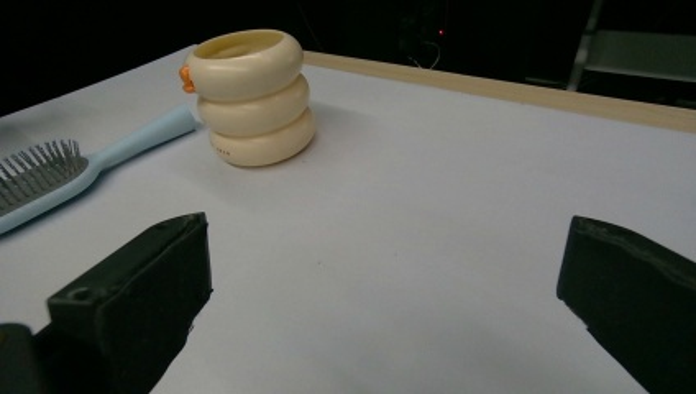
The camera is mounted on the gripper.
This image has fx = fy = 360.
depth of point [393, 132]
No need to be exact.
36 cm.
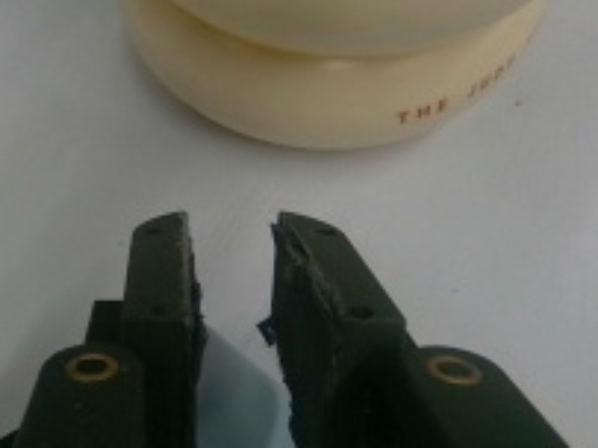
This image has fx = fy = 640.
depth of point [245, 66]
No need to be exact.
13 cm.
